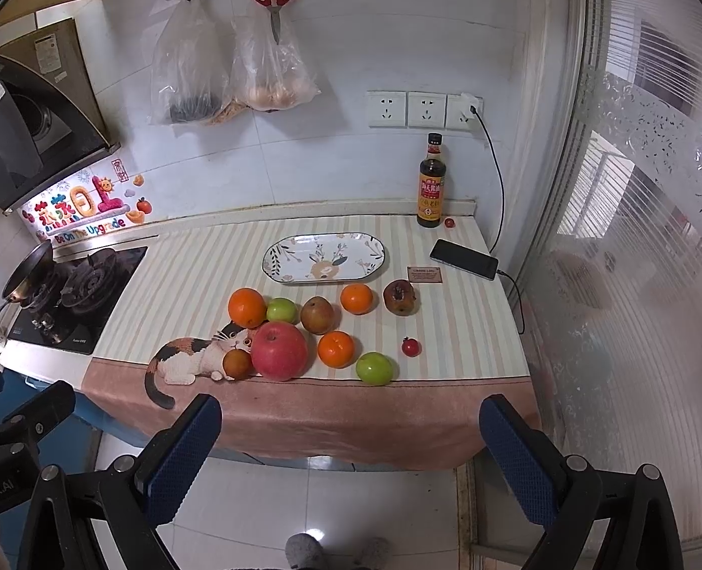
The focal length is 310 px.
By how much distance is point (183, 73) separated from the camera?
449mm

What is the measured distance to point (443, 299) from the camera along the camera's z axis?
628 mm

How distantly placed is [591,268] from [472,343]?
28.4cm

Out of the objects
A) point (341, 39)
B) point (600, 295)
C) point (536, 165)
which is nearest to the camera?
point (600, 295)

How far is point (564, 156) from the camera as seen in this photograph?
0.490m

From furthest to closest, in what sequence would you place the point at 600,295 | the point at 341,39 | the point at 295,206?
the point at 295,206 → the point at 341,39 → the point at 600,295

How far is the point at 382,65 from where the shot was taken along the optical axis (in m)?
0.549

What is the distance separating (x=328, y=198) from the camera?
0.827 metres

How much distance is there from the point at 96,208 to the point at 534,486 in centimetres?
125.5

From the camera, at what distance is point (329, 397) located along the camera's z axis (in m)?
0.501

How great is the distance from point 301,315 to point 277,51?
52.1 cm

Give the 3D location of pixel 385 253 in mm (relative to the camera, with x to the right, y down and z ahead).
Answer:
(76, -70, 695)

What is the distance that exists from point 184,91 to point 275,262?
1.483 feet

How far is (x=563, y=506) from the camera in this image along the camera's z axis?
4.6 cm

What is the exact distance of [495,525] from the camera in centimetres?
67.7

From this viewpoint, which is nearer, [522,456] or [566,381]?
[522,456]

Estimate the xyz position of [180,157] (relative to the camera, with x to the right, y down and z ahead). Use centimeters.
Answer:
(-46.5, -35.7, 71.4)

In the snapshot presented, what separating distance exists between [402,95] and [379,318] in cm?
49.5

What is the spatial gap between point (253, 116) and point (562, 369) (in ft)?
2.932

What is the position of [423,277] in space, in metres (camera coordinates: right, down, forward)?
(0.158, -0.016, 0.674)

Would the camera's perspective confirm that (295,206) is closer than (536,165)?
No

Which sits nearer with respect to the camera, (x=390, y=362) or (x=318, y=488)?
(x=390, y=362)

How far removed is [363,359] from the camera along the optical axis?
1.646 feet
